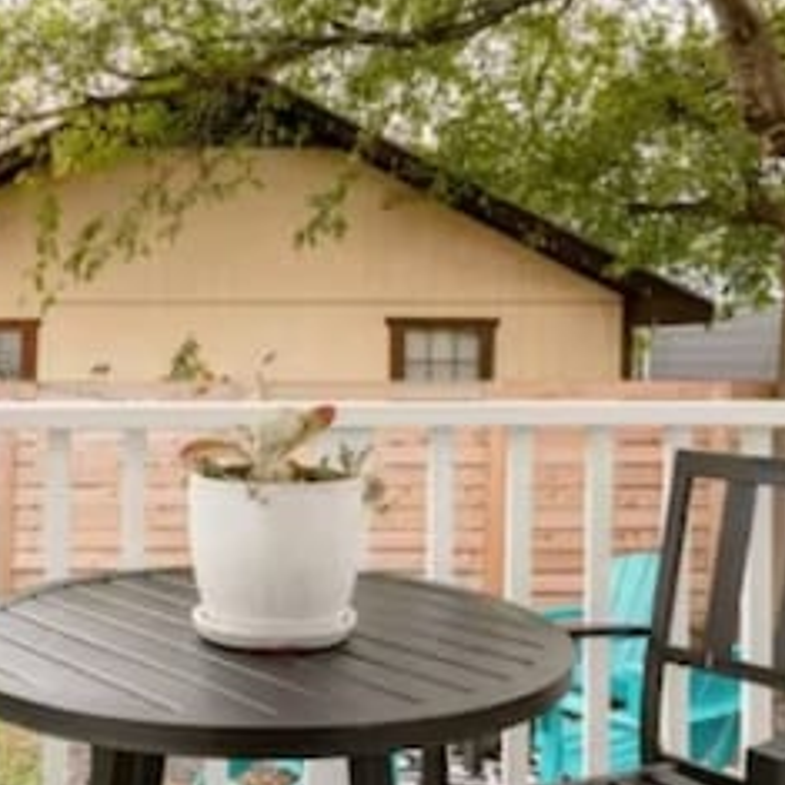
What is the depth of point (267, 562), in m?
1.639
